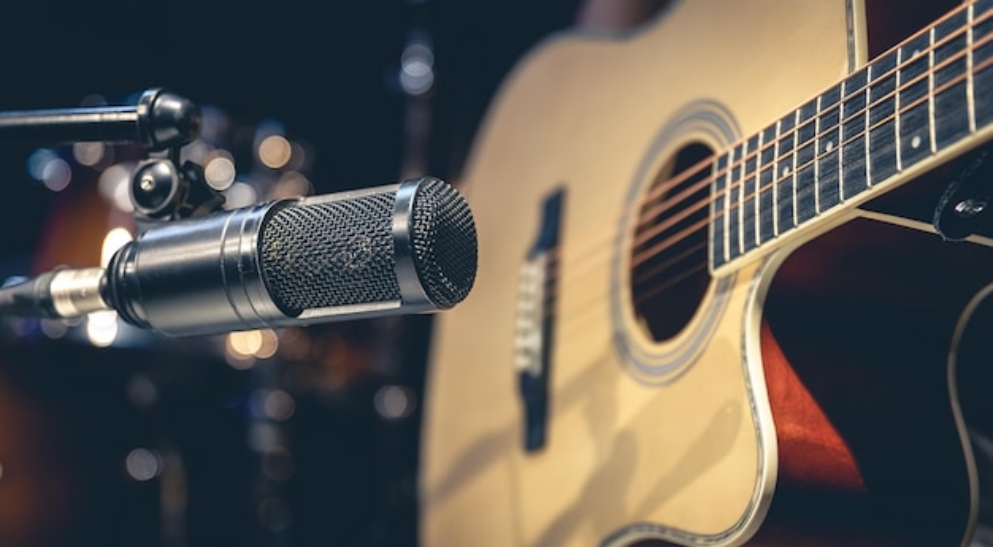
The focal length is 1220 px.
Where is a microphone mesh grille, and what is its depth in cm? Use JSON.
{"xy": [367, 249], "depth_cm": 47.5}
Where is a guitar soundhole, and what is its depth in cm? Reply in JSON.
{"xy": [673, 244], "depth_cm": 65.7}
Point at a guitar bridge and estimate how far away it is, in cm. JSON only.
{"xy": [536, 322], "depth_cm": 74.0}
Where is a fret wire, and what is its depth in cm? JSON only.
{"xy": [897, 111], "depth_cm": 47.4}
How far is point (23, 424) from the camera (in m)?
0.95
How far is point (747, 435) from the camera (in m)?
0.54
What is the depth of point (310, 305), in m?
0.50
